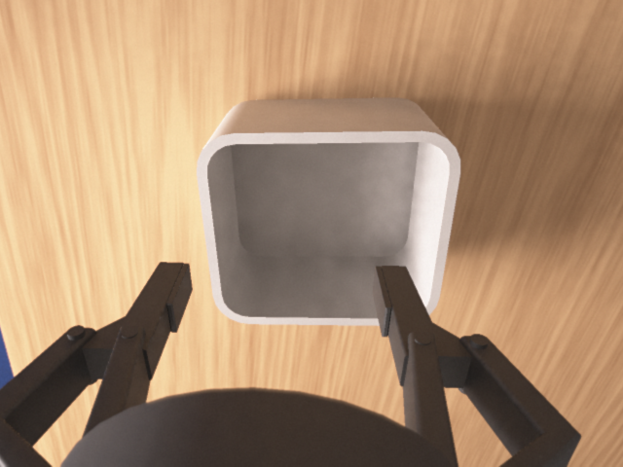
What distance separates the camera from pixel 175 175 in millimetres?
337

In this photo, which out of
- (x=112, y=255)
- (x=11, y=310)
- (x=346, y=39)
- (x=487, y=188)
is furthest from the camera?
(x=11, y=310)

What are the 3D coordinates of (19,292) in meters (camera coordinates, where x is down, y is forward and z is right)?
(0.053, 0.392, -0.263)

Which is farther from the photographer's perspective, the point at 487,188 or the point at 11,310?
the point at 11,310

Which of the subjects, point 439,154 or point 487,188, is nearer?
point 439,154

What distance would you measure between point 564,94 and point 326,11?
0.551 feet

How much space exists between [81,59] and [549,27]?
0.305m

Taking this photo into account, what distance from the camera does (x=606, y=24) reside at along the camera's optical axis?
28.9 centimetres

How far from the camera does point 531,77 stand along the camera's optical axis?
0.997ft

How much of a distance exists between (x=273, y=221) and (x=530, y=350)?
0.265 meters

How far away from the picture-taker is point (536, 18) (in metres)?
0.287

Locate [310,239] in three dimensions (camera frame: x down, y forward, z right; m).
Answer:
(0.005, 0.360, -0.002)

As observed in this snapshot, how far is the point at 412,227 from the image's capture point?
34.3 cm

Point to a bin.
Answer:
(324, 207)

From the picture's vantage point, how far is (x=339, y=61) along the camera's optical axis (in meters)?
0.298

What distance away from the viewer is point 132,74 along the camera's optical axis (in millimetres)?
302

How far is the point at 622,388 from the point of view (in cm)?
44.0

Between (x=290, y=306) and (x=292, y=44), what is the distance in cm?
17.5
